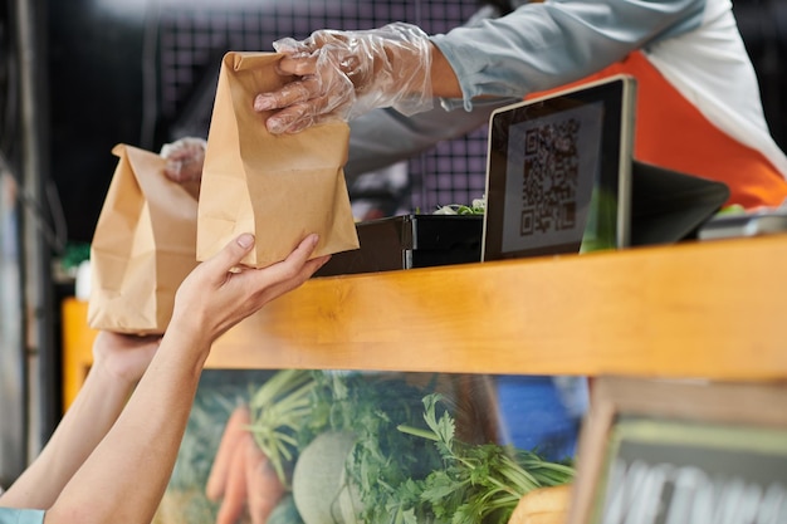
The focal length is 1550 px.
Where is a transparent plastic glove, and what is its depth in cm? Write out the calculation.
Position in the image: (350, 76)
Endpoints: (254, 99), (430, 57)
Apparent size = sqrt((430 - 254)^2 + (99 - 57)^2) = 181 px
True size: about 20.7 cm
Distance from the camera = focal length * true size / apparent size = 1550 * 20.7 / 181 = 177.3 cm
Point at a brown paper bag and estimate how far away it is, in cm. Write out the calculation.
Position in the image: (270, 174)
Endpoints: (228, 53), (313, 254)
Apparent size = sqrt((313 - 228)^2 + (254 - 53)^2) = 218 px
True size: about 23.7 cm
Distance from the camera = focal length * true size / apparent size = 1550 * 23.7 / 218 = 168.5 cm
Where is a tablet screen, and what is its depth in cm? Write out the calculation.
Position in the image: (560, 172)
Endpoints: (513, 256), (614, 77)
Apparent size = sqrt((614 - 513)^2 + (256 - 77)^2) = 206 px
True size: about 21.4 cm
Distance from the camera = focal length * true size / apparent size = 1550 * 21.4 / 206 = 161.0 cm
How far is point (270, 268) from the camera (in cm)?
168.7
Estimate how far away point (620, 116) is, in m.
1.53
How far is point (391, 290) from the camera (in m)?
1.66
